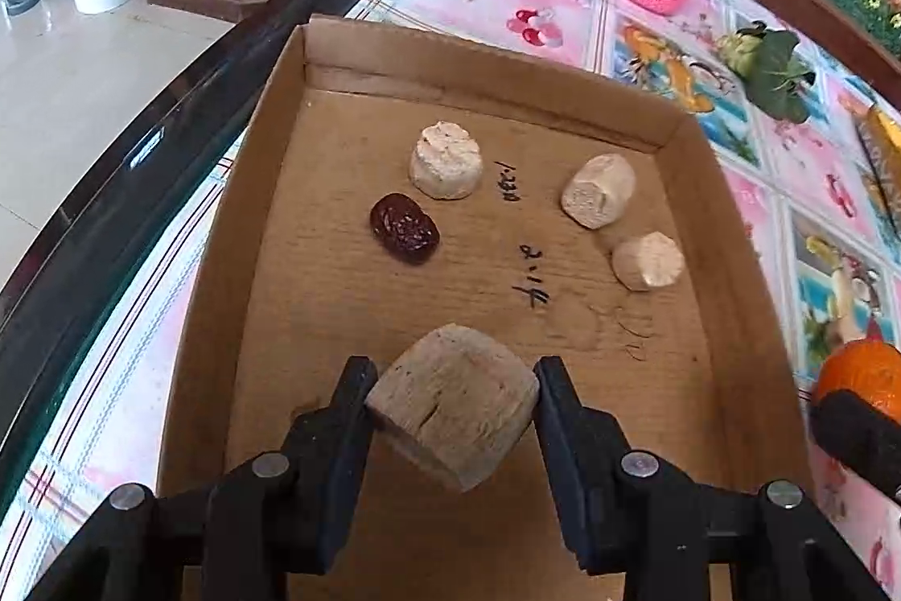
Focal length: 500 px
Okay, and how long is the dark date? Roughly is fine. Around 1 in.
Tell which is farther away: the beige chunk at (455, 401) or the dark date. The dark date.
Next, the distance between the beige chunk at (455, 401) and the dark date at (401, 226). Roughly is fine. Around 4 in.
